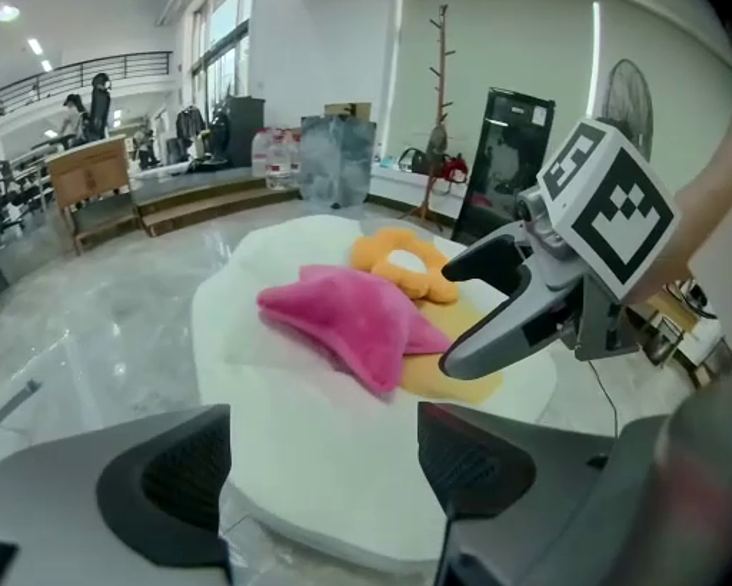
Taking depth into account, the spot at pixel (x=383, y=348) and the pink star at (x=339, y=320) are 8.1 cm apart.
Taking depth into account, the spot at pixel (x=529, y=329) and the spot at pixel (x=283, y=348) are 30.7 cm apart.
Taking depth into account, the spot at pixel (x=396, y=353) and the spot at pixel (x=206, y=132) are 375.5 cm apart.
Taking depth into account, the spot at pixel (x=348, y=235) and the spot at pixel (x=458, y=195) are 154.3 cm apart.
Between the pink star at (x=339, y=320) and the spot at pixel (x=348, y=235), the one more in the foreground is the pink star at (x=339, y=320).
